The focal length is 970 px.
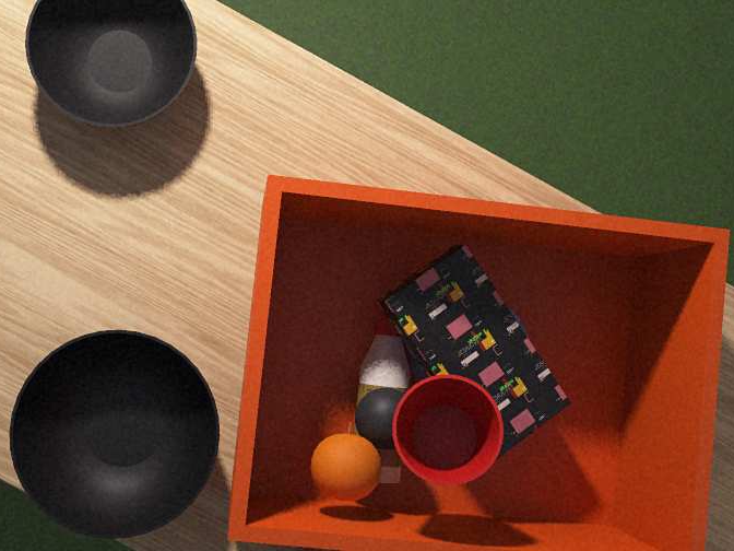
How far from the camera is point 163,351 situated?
0.903 meters

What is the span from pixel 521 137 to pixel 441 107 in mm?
148

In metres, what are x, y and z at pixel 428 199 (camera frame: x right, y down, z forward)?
(0.052, -0.064, 0.819)

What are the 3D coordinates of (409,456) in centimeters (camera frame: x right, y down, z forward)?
(3.5, 15.1, 81.1)

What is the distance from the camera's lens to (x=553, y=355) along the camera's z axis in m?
0.998

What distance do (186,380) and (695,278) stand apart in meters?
0.476

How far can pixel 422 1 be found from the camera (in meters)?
1.687

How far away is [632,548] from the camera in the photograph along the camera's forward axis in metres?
0.884

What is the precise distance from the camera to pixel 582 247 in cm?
97.9

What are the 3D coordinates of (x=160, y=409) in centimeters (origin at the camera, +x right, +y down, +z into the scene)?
(-20.2, 13.1, 94.1)

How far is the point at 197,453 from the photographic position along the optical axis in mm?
917

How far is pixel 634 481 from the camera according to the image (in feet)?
3.140

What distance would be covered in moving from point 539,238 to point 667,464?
23.7 centimetres

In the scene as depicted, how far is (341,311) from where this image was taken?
38.25 inches

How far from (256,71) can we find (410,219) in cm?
23.1

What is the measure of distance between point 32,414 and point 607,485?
572 mm

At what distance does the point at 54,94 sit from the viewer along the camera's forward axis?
0.905 m

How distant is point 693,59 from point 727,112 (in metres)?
0.111
